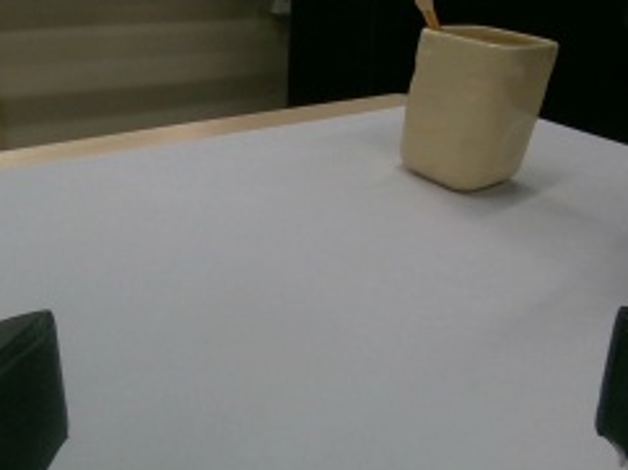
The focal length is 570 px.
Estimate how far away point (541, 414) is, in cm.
24.3
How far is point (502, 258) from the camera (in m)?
0.36
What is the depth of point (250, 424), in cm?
22.6
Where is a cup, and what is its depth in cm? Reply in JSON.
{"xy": [478, 105], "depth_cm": 40.4}
